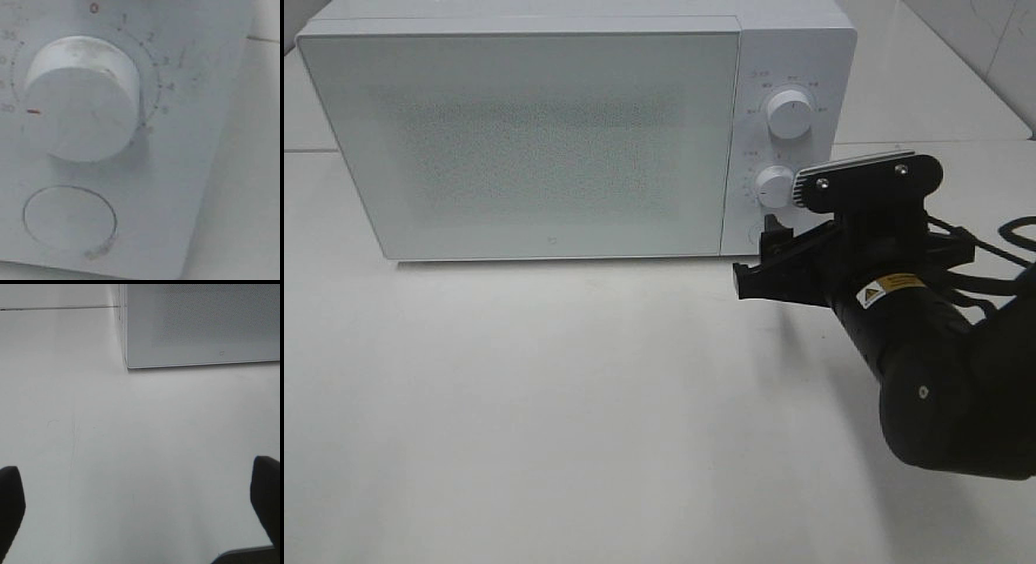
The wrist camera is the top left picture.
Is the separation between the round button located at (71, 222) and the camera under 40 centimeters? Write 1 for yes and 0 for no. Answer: 1
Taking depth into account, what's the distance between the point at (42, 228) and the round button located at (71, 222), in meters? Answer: 0.012 meters.
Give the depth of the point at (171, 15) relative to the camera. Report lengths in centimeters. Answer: 18.5 centimeters.
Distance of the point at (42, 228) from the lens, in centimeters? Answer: 24.5 centimeters.
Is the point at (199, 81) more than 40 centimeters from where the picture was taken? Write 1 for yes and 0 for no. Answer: 0
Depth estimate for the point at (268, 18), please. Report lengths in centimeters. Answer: 51.3 centimeters.
